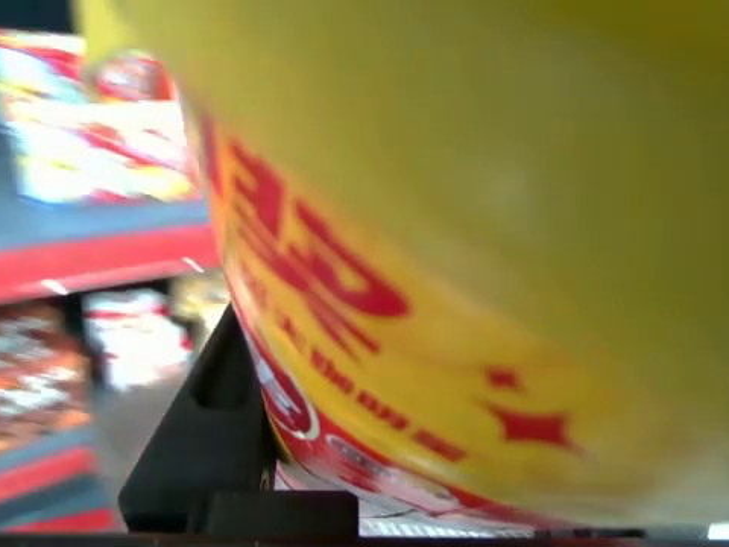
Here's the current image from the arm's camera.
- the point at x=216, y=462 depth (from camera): 7.5 centimetres
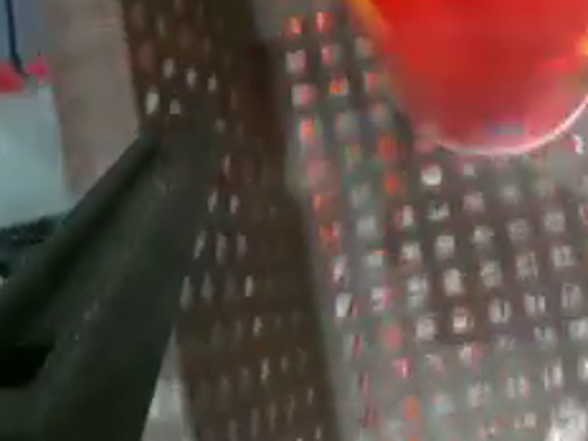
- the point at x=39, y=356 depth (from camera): 8.9 centimetres
